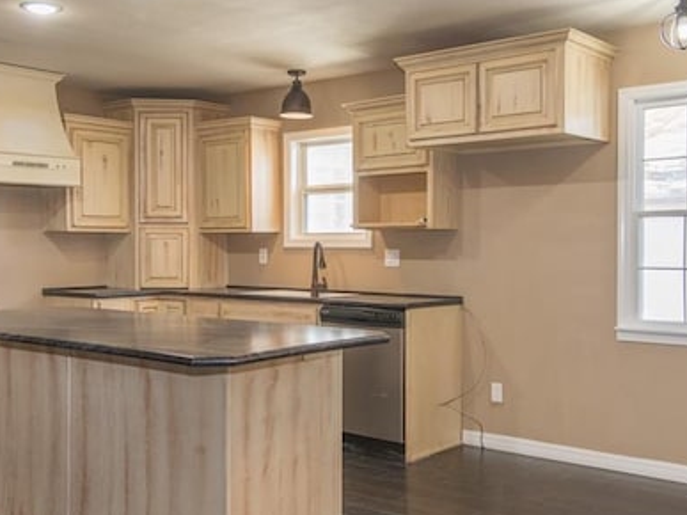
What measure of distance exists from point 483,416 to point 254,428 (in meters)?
2.84

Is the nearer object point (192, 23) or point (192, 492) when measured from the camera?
point (192, 492)

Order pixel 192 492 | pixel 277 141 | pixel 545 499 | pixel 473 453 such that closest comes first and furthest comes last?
pixel 192 492 → pixel 545 499 → pixel 473 453 → pixel 277 141

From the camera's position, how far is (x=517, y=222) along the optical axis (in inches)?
209

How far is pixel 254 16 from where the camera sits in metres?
4.48

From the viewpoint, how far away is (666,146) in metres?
4.85

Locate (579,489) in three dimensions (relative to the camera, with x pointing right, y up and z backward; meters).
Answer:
(1.21, -1.20, -4.49)

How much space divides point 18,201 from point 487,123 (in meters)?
3.38

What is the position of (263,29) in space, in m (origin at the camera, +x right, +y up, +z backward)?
(-0.45, 1.27, -4.73)

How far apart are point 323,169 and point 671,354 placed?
9.05 feet

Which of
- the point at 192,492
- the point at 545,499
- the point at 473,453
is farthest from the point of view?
the point at 473,453

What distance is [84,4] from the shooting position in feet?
13.6

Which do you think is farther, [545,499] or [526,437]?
[526,437]

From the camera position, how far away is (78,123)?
5.99 m

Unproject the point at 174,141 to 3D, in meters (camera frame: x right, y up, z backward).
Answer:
(-1.29, 0.89, -6.42)

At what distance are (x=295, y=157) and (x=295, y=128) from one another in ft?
0.71

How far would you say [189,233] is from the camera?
6.47 meters

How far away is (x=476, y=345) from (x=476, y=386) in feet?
0.85

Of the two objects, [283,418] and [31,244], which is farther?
[31,244]

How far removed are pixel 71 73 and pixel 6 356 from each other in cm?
282

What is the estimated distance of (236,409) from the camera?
2816 millimetres

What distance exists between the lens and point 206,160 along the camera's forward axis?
649cm

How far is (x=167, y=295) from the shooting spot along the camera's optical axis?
6.18 metres
